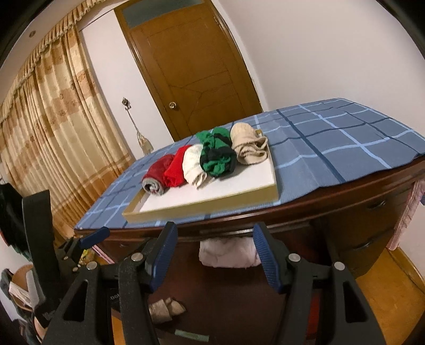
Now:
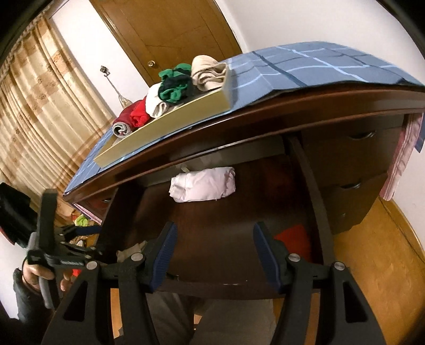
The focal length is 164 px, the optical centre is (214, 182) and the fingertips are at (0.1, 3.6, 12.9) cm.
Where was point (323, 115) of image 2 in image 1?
[351, 199]
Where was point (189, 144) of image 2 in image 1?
[232, 225]
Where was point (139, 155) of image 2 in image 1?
[178, 226]
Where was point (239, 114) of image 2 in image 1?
[285, 206]
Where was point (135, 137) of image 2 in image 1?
[178, 210]
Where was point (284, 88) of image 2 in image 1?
[327, 185]
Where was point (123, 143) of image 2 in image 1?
[162, 211]
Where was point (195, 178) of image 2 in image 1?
[225, 246]
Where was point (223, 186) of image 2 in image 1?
[253, 256]
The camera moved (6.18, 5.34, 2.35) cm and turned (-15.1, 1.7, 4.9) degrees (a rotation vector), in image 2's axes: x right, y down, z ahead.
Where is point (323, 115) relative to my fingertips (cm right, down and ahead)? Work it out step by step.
In image 1: (351, 199)
Lens distortion: too large to triangulate
Depth ≈ 17.2 cm
Right of the camera ≈ 14.9 cm
Down from the camera ≈ -9.2 cm
Offset = (right, down, depth) - fingertips = (14.9, -9.2, 17.2) - (0.1, 3.6, 12.9) = (14.8, -12.8, 4.3) cm
Is that point where the fingertips would close? no
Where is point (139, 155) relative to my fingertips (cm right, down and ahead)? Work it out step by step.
In image 1: (178, 226)
Lens distortion: too large to triangulate
Depth ≈ 25.1 cm
Right of the camera ≈ -12.6 cm
Down from the camera ≈ -4.6 cm
Offset = (right, down, depth) - fingertips = (-12.6, -4.6, 25.1) - (0.1, 3.6, 12.9) = (-12.7, -8.2, 12.2) cm
Is that point where the fingertips would close? no
